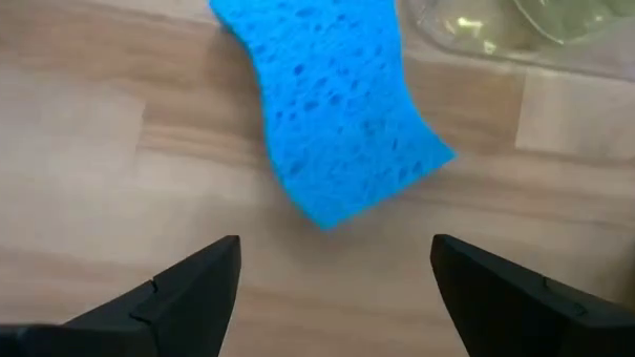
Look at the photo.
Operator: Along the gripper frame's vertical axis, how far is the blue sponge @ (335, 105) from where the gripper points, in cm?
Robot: Move the gripper 3.8 cm up.
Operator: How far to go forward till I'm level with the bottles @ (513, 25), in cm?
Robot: About 7.8 cm along the axis.
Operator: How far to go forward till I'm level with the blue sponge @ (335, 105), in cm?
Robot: About 5.0 cm along the axis.
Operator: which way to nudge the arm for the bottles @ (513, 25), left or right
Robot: I'd say right.
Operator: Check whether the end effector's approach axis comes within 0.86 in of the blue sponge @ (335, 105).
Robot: Nope.
